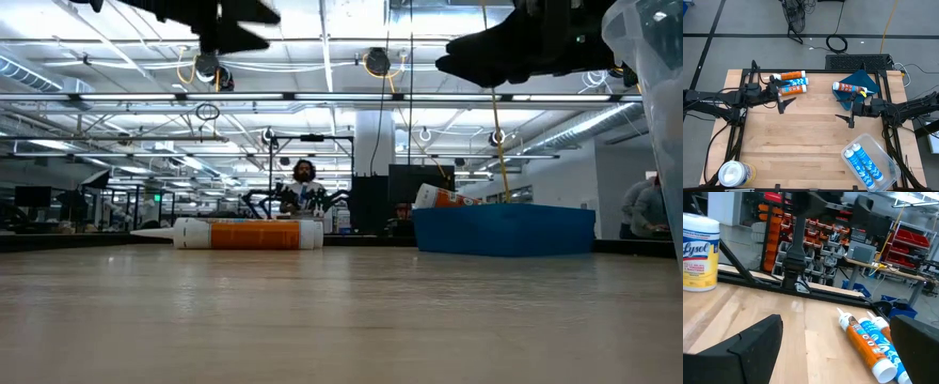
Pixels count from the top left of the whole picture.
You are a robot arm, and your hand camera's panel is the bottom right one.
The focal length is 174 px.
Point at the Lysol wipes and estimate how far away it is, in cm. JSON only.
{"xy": [697, 251], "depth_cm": 47.1}
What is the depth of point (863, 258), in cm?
220.8
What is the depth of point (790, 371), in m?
0.345
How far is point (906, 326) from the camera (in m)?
0.086
